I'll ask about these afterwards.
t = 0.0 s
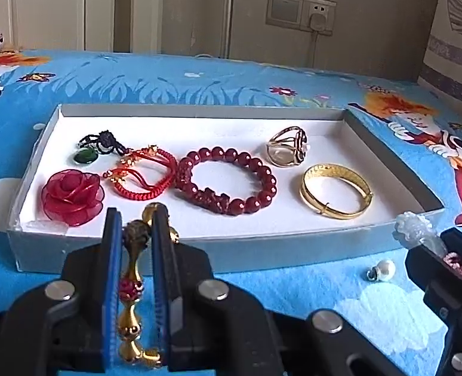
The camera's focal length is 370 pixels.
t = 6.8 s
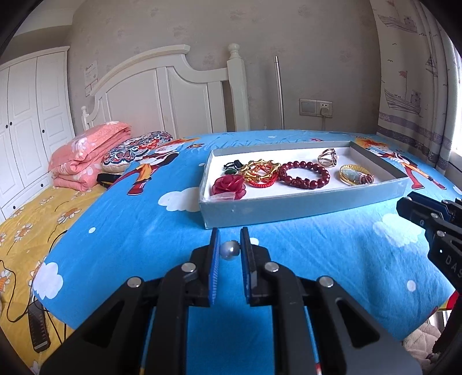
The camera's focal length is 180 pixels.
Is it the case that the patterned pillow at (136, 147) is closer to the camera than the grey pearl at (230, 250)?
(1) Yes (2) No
2
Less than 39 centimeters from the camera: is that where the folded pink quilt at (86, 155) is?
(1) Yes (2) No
2
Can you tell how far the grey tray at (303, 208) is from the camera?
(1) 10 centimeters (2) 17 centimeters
2
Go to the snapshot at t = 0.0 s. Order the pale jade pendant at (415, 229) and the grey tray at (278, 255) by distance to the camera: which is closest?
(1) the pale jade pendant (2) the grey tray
1
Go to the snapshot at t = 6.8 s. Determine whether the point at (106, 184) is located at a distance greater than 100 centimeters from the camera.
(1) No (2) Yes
1
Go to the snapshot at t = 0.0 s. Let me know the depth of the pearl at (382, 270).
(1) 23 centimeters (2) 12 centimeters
1
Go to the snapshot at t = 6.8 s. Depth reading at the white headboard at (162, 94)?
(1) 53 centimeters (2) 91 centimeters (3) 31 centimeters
2
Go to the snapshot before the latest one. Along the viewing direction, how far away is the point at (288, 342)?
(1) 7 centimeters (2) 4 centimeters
1
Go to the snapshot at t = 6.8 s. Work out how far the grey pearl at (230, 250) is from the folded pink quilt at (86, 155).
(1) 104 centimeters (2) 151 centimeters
1
